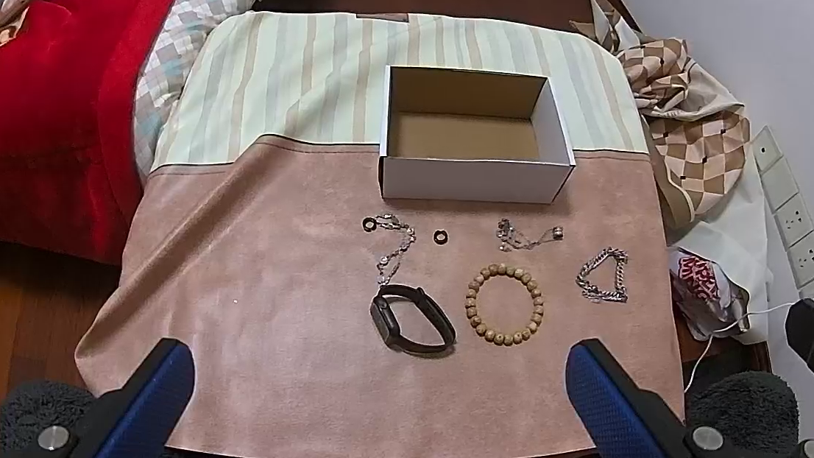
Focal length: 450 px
For a two-finger grasp, how wide is the black watch at (380, 309)? Use millimeters. -> 72
Depth-wise, which is further back, the black watch at (380, 309) or the red blanket at (12, 143)? -> red blanket
How far is it from the black watch at (380, 309) over to the red blanket at (12, 143)? Use millimeters. -> 552
